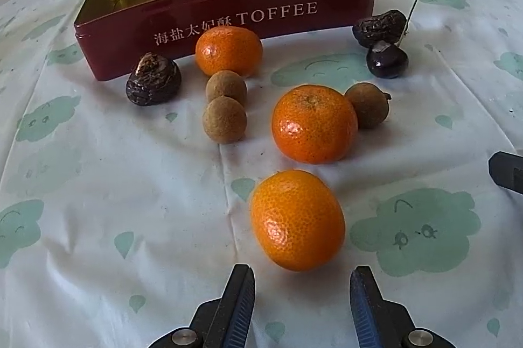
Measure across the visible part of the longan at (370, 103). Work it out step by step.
Real size ~ 2.4 cm
Edges: (361, 83), (380, 124)
Size in pixels = sqrt((380 - 361)**2 + (124 - 83)**2) = 45 px
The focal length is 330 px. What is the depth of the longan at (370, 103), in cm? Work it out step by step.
Depth = focal length * real size / size in pixels = 330 * 2.4 / 45 = 17.6 cm
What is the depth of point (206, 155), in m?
0.171
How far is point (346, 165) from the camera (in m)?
0.168
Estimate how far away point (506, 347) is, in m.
0.116
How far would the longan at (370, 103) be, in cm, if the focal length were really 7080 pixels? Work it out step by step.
Depth = focal length * real size / size in pixels = 7080 * 2.4 / 45 = 377.6 cm
